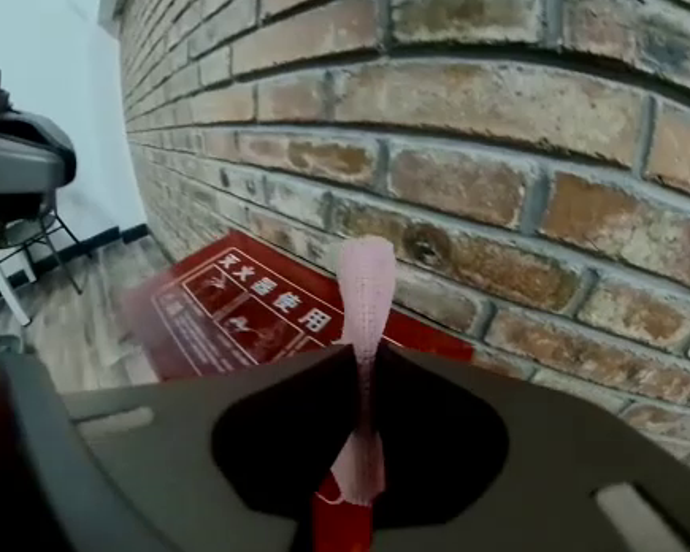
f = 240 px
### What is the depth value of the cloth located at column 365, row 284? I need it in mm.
104 millimetres

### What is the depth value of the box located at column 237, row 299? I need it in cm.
25.4 centimetres

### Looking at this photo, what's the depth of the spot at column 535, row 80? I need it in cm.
8.6 centimetres

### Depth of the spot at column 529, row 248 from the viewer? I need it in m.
0.144 metres

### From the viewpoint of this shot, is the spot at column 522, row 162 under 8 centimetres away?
no

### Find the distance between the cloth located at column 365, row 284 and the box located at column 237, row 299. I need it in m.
0.197 metres

